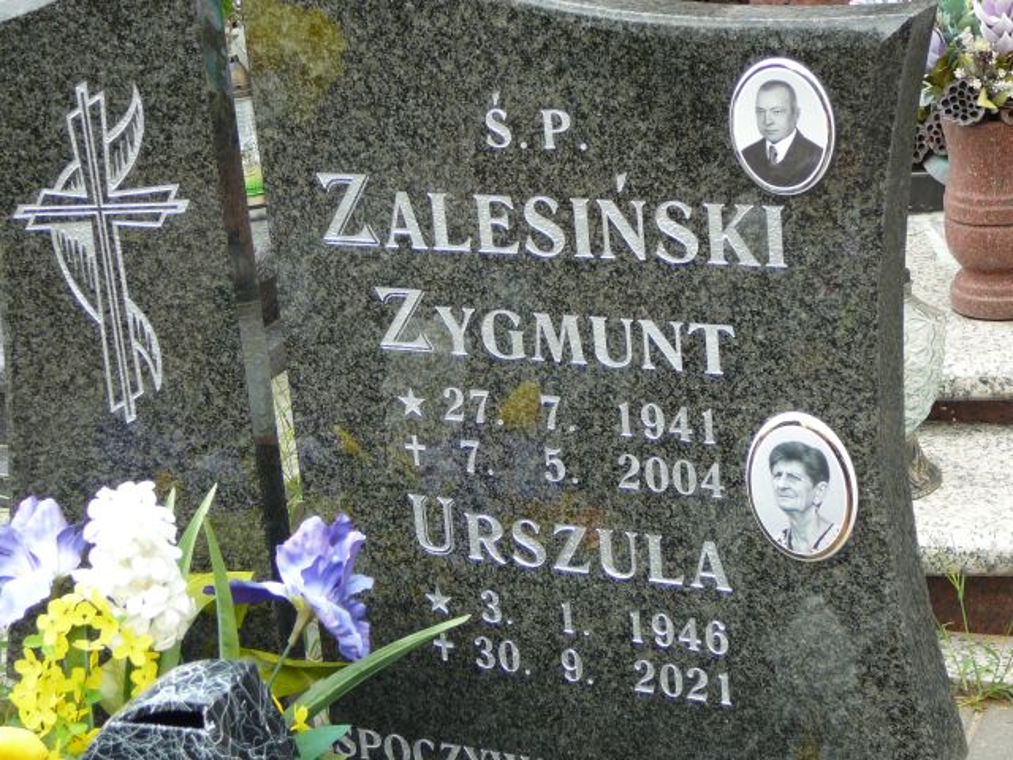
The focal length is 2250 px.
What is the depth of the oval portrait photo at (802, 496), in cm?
174.6
